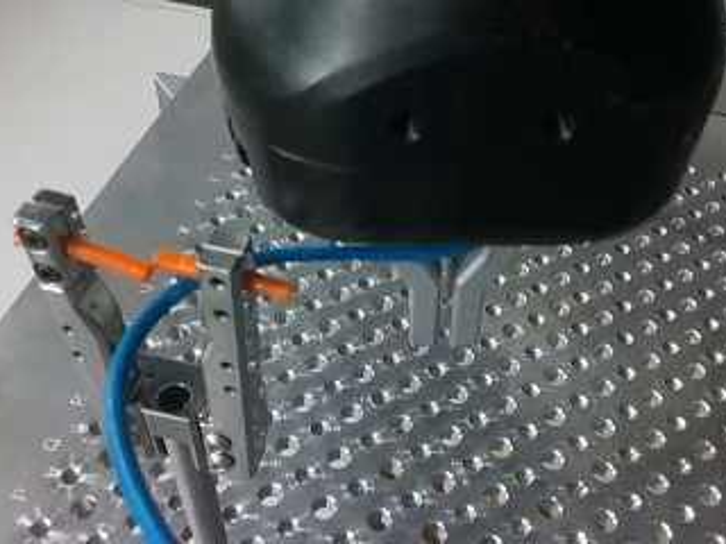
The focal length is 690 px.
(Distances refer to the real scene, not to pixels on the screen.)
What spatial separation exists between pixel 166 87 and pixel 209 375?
38.2cm

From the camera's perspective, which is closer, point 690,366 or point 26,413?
point 26,413

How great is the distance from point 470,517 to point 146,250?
0.190 metres

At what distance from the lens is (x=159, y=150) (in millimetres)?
379

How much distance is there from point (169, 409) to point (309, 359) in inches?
6.27

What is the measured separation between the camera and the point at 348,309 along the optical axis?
0.310m

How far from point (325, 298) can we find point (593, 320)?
4.87 inches

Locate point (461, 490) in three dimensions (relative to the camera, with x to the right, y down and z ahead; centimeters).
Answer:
(3.7, 8.1, 25.4)

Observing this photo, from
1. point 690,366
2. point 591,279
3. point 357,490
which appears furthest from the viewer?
point 591,279

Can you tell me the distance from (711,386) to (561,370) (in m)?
0.065

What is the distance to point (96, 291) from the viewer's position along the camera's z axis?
0.377ft

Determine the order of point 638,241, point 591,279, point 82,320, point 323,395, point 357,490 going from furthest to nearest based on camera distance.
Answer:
point 638,241 > point 591,279 > point 323,395 > point 357,490 > point 82,320

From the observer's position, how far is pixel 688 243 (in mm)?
354

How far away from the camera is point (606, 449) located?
268 mm

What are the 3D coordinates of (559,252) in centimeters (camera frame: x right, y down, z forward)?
(9.9, -1.0, 34.3)

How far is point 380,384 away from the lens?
11.17 inches

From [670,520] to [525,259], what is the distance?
13.7 centimetres

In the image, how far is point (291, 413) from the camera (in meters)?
0.272

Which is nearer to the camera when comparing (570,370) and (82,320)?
(82,320)

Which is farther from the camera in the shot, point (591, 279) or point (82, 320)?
point (591, 279)

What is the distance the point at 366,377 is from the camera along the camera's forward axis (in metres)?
0.289

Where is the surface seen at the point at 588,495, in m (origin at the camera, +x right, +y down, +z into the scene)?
(0.085, 0.084, 0.254)

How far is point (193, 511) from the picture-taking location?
0.160 m
